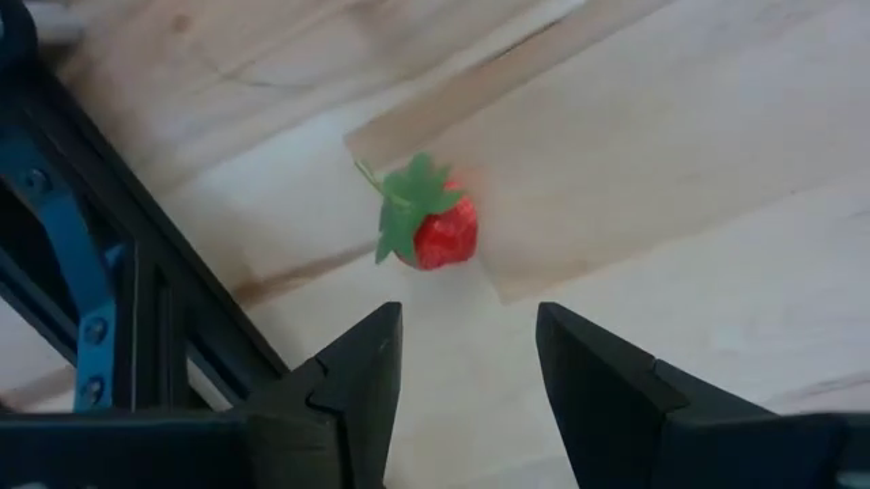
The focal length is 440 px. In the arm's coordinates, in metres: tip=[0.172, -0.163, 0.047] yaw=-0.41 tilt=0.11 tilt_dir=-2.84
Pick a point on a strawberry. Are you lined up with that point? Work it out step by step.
Strawberry: pixel (427, 208)
Spot straight below the gripper: (479, 235)
Offset right in the image ~ -0.018 m
Offset up in the image ~ 0.012 m
Image right, in the arm's axes = (cos(yaw), sin(yaw)) = (cos(-0.41), sin(-0.41)) = (0.917, -0.399)
Image up, in the arm's axes = (-sin(yaw), cos(yaw)) = (0.399, 0.917)
Move = offset right * image right + offset up * image up = -0.018 * (0.917, -0.399) + 0.012 * (0.399, 0.917) = (-0.012, 0.018) m
New position = tip + move = (0.172, -0.163) + (-0.012, 0.018) = (0.160, -0.145) m
Distance to move = sqrt((-0.012)**2 + 0.018**2) = 0.022 m
Lined up (within 0.02 m)? 0.022 >= 0.02, so no
